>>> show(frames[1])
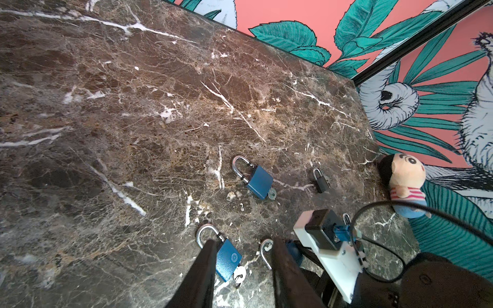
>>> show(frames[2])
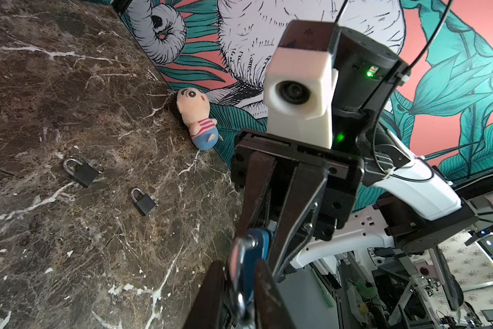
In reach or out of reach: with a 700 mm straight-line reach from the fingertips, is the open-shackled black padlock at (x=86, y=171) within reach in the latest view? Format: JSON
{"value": true}

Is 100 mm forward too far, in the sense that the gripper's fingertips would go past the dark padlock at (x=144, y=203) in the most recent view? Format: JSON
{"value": false}

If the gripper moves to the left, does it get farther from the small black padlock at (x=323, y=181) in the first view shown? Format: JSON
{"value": true}

